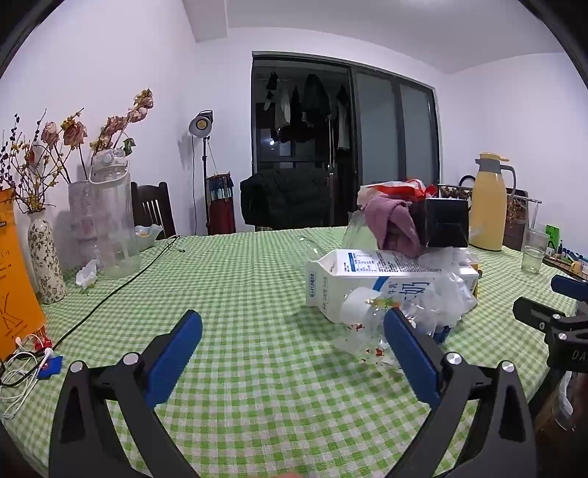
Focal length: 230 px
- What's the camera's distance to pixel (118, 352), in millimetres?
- 188 millimetres
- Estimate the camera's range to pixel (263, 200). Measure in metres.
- 1.173 metres
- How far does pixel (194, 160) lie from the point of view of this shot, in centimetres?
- 163.1 centimetres
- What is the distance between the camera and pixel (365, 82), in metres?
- 1.900 metres
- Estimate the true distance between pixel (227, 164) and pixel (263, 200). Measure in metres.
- 0.872 metres
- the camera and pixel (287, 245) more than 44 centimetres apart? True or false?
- True
